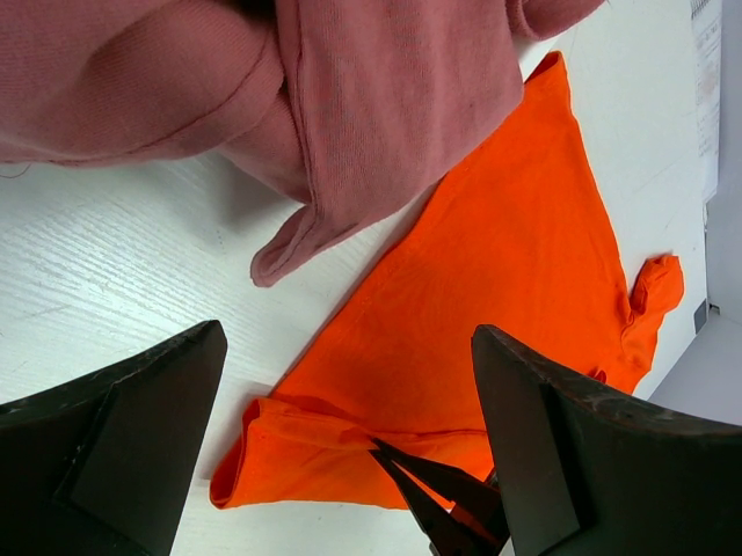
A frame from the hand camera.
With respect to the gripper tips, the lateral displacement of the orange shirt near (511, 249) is 4.8 in right.
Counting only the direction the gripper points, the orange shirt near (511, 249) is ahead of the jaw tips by 6.6 in.
